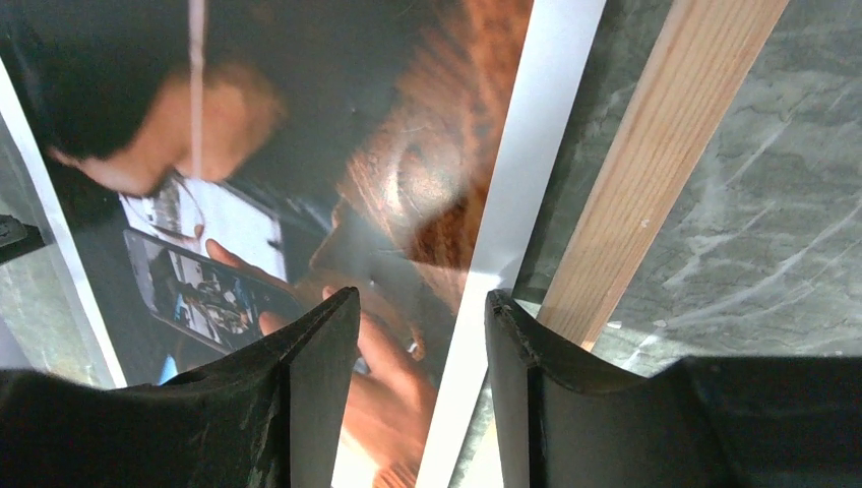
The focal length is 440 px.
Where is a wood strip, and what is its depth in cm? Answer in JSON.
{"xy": [714, 35], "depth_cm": 9.6}
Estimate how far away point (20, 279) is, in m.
0.39
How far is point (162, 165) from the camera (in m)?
0.21
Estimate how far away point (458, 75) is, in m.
0.12
